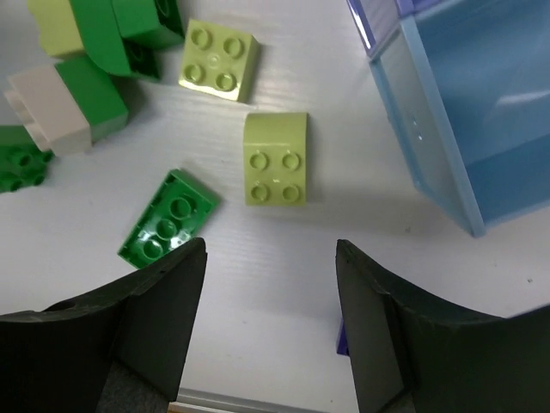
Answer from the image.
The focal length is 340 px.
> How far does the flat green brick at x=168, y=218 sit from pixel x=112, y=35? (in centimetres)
They're about 9.6 centimetres apart.
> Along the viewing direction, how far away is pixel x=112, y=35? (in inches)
Pixel x=112, y=35 sits about 6.0 inches away.
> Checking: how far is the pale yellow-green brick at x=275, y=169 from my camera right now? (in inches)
6.7 inches from the camera.
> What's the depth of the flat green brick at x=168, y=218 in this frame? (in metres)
Close to 0.196 metres.
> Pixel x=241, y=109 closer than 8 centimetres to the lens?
no
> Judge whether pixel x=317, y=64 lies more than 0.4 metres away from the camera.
no
